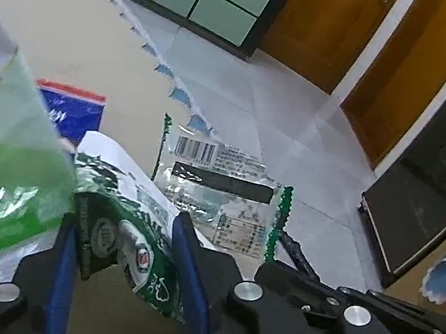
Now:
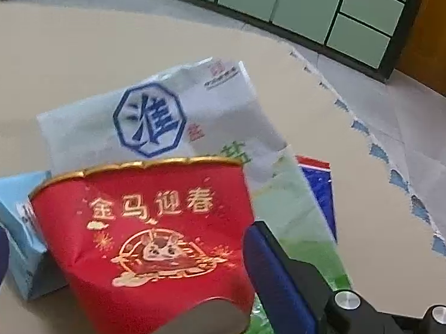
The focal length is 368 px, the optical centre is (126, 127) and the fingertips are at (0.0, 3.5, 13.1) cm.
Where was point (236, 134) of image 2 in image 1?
out of view
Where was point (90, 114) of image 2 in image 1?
out of view
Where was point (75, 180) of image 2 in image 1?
out of view
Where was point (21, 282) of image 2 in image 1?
out of view
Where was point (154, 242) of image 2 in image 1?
out of view
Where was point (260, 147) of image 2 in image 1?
out of view
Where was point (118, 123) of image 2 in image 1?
out of view
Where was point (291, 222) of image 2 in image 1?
[16, 127]
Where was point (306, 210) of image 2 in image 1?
[33, 116]
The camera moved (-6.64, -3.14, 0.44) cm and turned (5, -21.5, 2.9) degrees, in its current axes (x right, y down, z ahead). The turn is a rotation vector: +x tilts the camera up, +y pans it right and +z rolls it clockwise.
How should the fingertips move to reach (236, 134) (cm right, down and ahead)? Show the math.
Match in image 1: out of view, so can't triangulate
Estimated depth ≈ 16.8 cm
Right of the camera ≈ 5.2 cm
Down from the camera ≈ 0.3 cm
From the fingertips = (right, down, depth) - fingertips = (5.2, 0.3, 16.8) - (0.0, 3.5, 13.1) = (5.2, -3.2, 3.7) cm
If I closed now, would that point be between the fingertips? no
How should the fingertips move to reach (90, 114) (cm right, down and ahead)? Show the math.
Match in image 1: out of view, so can't triangulate
Estimated depth ≈ 17.0 cm
Right of the camera = (x - centre x) * depth / focal length = (90 - 126) * 17.0 / 368 = -1.7 cm
Down from the camera = (y - centre y) * depth / focal length = (114 - 127) * 17.0 / 368 = -0.6 cm
From the fingertips = (right, down, depth) - fingertips = (-1.7, -0.6, 17.0) - (0.0, 3.5, 13.1) = (-1.7, -4.1, 3.9) cm
If I closed now, would that point be between the fingertips? no
